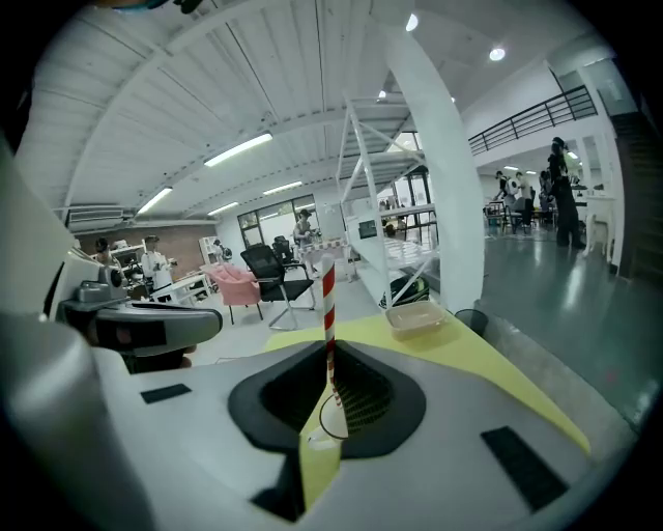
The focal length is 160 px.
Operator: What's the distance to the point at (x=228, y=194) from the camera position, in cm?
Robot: 432.9
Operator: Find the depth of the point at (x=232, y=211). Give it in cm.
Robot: 488.5
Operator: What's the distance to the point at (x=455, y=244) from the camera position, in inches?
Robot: 34.6
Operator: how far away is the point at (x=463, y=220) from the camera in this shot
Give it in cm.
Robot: 81.5
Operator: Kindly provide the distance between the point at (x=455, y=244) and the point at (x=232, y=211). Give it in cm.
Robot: 616.3
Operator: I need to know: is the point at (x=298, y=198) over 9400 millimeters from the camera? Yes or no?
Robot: No
